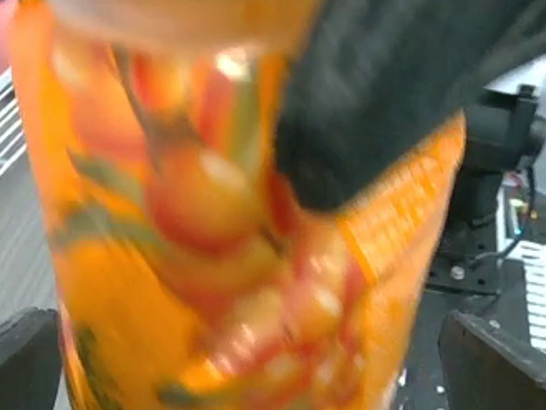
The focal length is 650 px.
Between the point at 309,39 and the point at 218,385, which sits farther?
the point at 218,385

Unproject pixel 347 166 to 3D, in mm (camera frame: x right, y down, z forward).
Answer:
(6, -3, 50)

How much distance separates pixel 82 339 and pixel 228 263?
0.021 metres

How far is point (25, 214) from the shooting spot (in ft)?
1.948

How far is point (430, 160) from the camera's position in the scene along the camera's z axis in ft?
0.264

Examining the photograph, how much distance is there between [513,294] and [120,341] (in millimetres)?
517

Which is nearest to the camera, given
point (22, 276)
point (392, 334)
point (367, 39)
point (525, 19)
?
point (367, 39)

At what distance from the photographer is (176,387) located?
0.070 m

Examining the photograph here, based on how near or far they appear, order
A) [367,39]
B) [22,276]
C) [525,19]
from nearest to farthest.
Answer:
[367,39] < [525,19] < [22,276]

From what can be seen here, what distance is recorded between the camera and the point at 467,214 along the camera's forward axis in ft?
1.862

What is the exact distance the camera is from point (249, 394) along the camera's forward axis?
0.244 feet

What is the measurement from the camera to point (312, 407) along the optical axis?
3.28 inches

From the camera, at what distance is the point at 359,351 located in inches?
3.30

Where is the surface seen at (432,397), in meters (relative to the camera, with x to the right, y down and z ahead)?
(0.116, 0.140, 0.466)

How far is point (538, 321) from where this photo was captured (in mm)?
515

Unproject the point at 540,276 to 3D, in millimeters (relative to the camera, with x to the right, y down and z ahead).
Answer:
(226, 61, 550)

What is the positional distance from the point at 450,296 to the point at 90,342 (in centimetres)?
49.4

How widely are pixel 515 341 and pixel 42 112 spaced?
0.096 m

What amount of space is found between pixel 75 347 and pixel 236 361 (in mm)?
19

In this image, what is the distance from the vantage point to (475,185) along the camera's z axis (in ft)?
1.788

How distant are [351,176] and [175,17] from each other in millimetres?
19

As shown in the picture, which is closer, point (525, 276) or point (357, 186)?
point (357, 186)

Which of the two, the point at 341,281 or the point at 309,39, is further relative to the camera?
the point at 341,281
